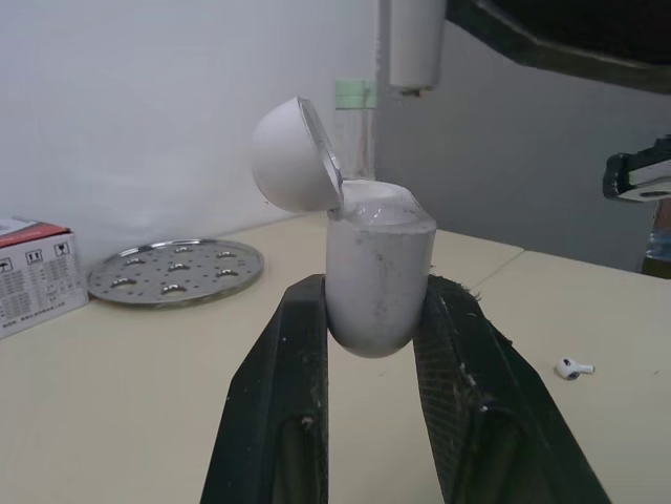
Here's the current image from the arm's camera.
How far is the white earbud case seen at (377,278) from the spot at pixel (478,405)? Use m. Close to 0.028m.
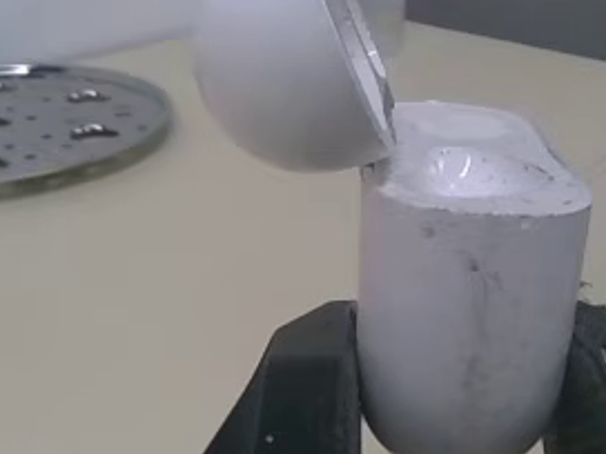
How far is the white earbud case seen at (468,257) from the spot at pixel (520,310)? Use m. Close to 0.007m.
